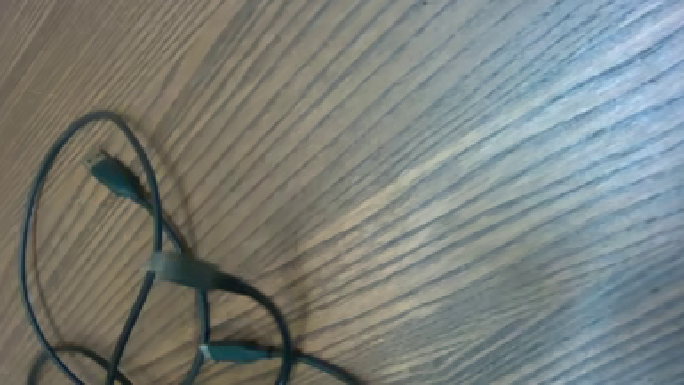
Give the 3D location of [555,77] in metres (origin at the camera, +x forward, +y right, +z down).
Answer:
(0.218, 0.076, -0.041)

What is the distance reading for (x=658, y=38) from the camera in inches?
8.00

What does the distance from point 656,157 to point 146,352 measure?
27.3cm

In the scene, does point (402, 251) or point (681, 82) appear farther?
point (402, 251)

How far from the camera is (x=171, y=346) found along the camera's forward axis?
12.43 inches

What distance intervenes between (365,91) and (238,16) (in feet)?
0.26

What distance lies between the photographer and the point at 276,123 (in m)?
0.28

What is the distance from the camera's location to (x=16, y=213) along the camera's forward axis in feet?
1.26

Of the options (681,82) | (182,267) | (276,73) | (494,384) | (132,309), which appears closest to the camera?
(681,82)

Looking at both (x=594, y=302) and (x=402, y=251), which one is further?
(x=402, y=251)

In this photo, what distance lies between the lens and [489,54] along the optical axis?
0.23 metres

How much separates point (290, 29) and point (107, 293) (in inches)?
7.68

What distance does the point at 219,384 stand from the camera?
30.0 centimetres

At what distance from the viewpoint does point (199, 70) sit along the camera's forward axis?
298mm

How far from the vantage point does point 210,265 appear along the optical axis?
299 millimetres

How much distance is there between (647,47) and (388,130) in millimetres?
96

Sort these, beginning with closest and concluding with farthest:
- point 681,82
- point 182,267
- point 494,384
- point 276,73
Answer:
point 681,82, point 494,384, point 276,73, point 182,267

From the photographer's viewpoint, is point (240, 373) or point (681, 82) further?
point (240, 373)

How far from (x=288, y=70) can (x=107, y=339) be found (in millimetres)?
204

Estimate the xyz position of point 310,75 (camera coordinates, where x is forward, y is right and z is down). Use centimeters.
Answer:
(26.7, -1.5, -5.3)

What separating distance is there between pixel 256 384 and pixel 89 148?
17.7cm

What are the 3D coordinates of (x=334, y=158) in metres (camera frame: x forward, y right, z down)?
(0.262, -0.004, -0.015)

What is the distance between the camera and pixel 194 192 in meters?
0.30
